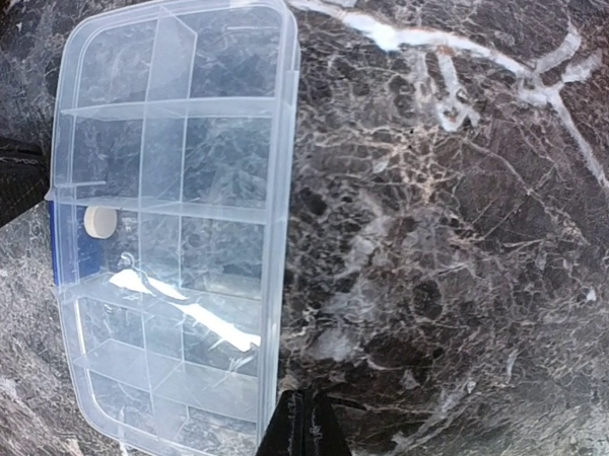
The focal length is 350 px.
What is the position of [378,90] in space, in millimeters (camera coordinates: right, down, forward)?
(18, -34, 81)

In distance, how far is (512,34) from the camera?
71 mm

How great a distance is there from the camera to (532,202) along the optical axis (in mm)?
77

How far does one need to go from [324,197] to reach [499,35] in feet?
0.213

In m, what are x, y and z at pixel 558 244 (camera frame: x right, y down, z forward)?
(0.069, 0.005, 0.077)

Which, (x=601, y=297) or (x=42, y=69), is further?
(x=42, y=69)

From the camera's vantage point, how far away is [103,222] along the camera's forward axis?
9.7 cm

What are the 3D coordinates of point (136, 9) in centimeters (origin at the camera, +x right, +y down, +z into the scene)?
(-5.4, -7.0, 8.7)

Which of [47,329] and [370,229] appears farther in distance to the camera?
[47,329]

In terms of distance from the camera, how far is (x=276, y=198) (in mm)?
87

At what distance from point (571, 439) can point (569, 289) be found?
6.1 cm

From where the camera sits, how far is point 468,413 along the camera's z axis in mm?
87

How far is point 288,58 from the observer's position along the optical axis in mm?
82

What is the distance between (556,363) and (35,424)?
24.1cm

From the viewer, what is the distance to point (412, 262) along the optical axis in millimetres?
85

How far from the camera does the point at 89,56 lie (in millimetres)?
95

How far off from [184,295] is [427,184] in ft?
0.245

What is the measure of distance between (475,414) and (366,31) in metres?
0.114

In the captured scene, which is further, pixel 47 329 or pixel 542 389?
pixel 47 329

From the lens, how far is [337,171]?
0.279 feet

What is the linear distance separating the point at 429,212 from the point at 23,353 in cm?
18.2
